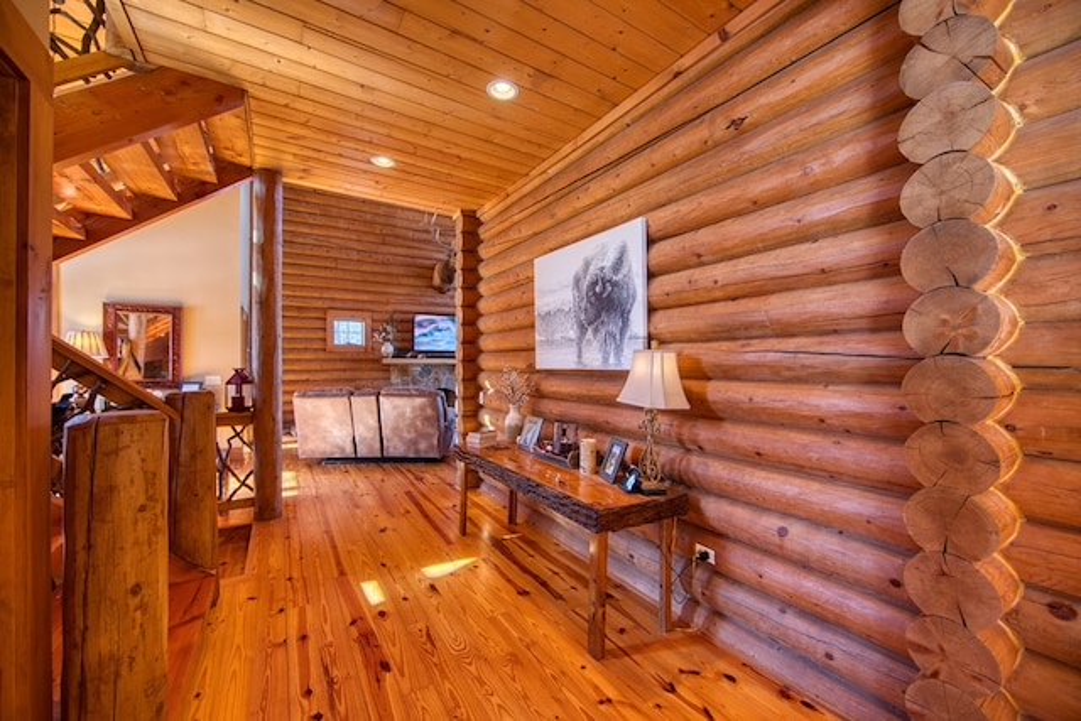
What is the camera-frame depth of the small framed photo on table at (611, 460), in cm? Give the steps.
Edge pixels: (621, 438), (606, 481)
True span across the view ≈ 24.9 cm
Span in pixels = √((621 - 606)² + (481 - 438)²) = 46 px
Focal length ≈ 450 px
Depth = focal length × true span / span in pixels = 450 × 24.9 / 46 = 243.6 cm
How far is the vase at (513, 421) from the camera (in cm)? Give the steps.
Edge pixels: (515, 404), (511, 443)
True span across the view ≈ 30.7 cm
Span in pixels = √((515 - 511)² + (443 - 404)²) = 39 px
Depth = focal length × true span / span in pixels = 450 × 30.7 / 39 = 354.2 cm
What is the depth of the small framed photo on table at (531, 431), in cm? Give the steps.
Edge pixels: (535, 417), (525, 449)
True span across the view ≈ 25.3 cm
Span in pixels = √((535 - 525)² + (449 - 417)²) = 34 px
Depth = focal length × true span / span in pixels = 450 × 25.3 / 34 = 334.9 cm
